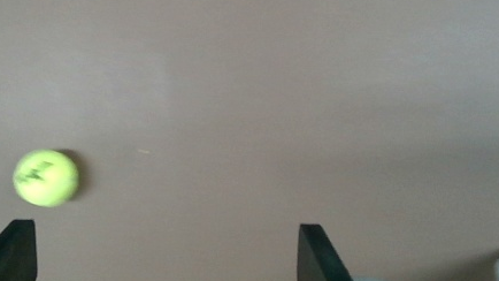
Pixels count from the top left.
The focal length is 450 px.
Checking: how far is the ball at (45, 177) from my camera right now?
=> 53.0 centimeters
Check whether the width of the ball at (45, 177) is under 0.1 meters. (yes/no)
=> yes
